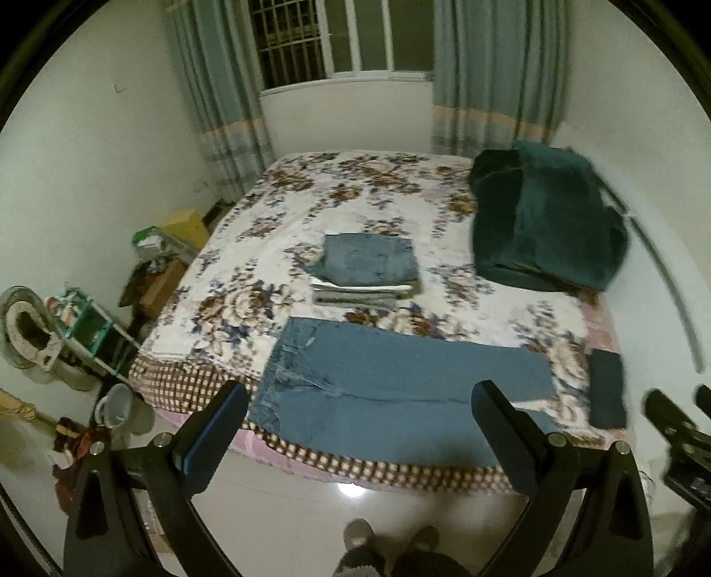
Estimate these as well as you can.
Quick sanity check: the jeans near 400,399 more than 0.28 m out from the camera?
yep
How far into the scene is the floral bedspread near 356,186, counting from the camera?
approximately 1.335 m
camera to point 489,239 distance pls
approximately 0.878 m
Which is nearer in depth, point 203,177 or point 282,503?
point 282,503
